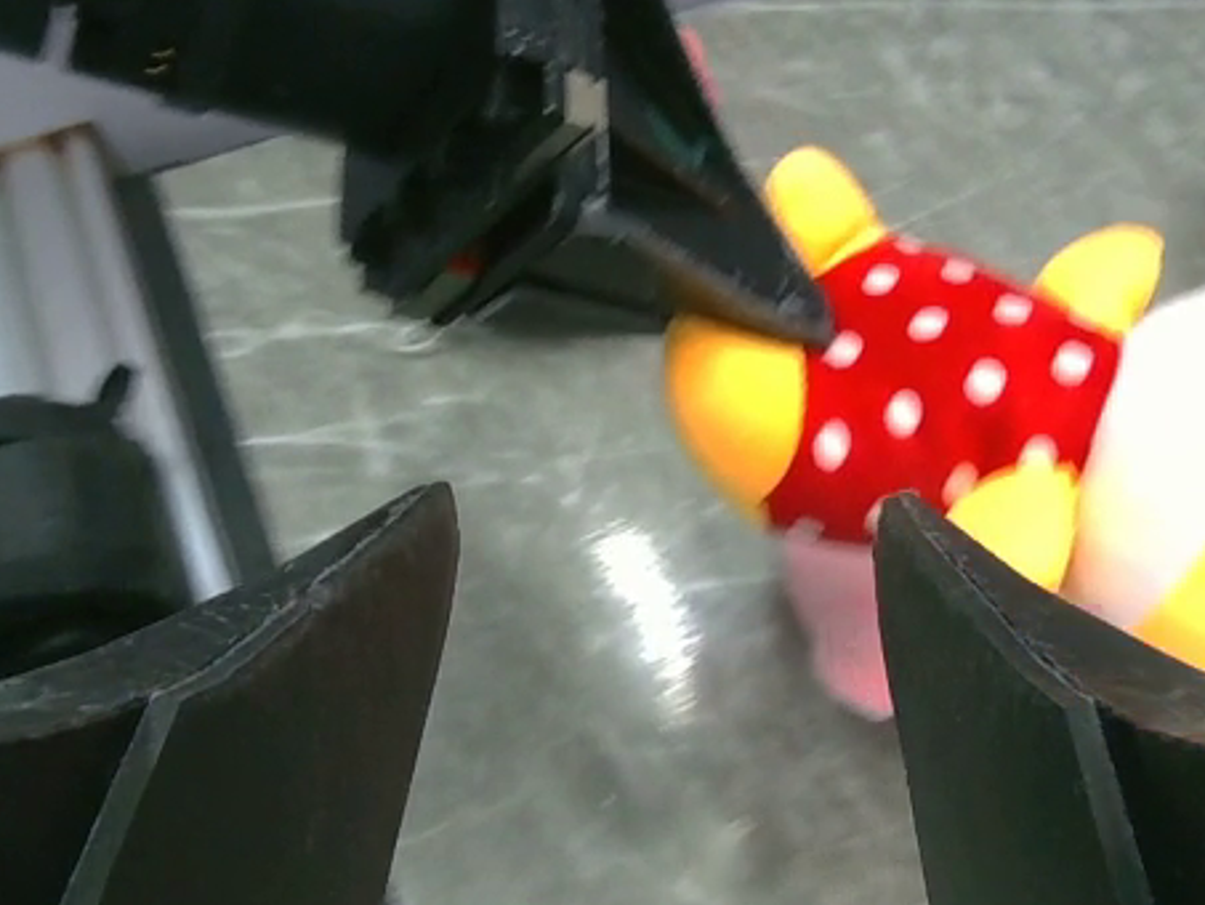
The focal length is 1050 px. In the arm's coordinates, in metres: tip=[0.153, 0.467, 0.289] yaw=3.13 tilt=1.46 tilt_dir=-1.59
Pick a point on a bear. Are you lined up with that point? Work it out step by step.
Bear: pixel (1022, 419)
Going straight down, the gripper lands at: (656, 854)
Error right in the image ≈ 0.075 m
Error up in the image ≈ 0.048 m
Image right, in the arm's axes = (cos(yaw), sin(yaw)) = (cos(3.13), sin(3.13)) = (-1.000, 0.012)
Image up, in the arm's axes = (-sin(yaw), cos(yaw)) = (-0.012, -1.000)
Move = error right * image right + error up * image up = 0.075 * (-1.000, 0.012) + 0.048 * (-0.012, -1.000) = (-0.076, -0.047) m
Goal = tip + move = (0.153, 0.467) + (-0.076, -0.047) = (0.077, 0.420) m
Distance to move = sqrt((-0.076)^2 + (-0.047)^2) = 0.089 m
Lined up (within 0.02 m)? 0.089 >= 0.02, so no
